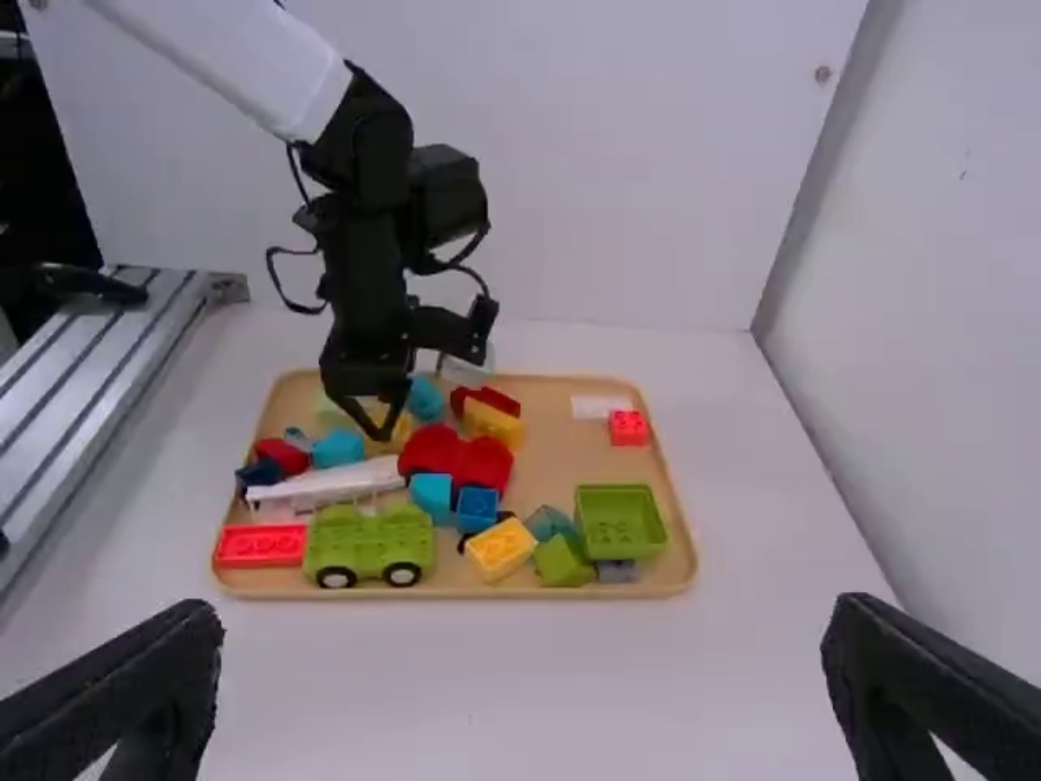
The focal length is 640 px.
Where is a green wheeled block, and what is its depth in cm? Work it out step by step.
Position in the image: (371, 542)
Endpoints: (304, 547), (434, 544)
Size in pixels = √((434 - 304)² + (547 - 544)²) = 130 px
True size ≈ 9.6 cm
Depth = focal length · true size / size in pixels = 640 · 9.6 / 130 = 47.3 cm
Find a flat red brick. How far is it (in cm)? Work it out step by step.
Position in the image: (262, 545)
Endpoints: (216, 547), (304, 544)
Size in pixels = √((304 - 216)² + (547 - 544)²) = 88 px
True size ≈ 6.6 cm
Depth = focal length · true size / size in pixels = 640 · 6.6 / 88 = 48.0 cm
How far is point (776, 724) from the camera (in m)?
0.431
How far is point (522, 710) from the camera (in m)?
0.422
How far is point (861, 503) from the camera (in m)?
0.617
